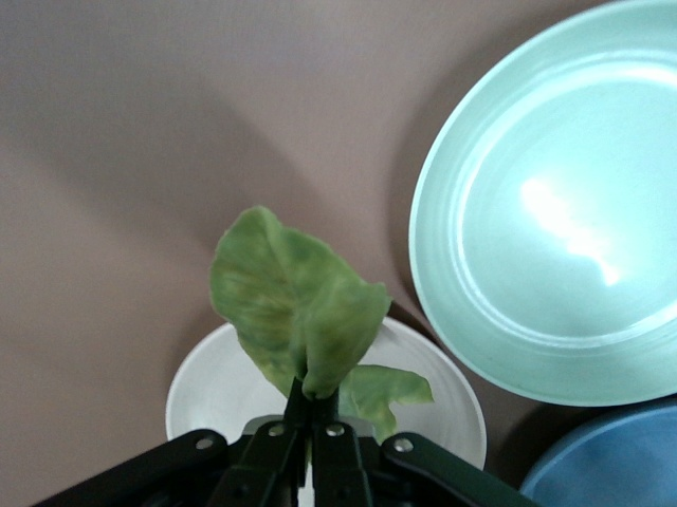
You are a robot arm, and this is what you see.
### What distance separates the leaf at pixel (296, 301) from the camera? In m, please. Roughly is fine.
0.14 m

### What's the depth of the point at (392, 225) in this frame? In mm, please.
227 mm

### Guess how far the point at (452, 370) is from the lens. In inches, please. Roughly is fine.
9 in

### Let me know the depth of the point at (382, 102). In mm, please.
207 mm

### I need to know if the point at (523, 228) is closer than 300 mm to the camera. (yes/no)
yes

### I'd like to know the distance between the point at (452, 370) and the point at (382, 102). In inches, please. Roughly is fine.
6 in

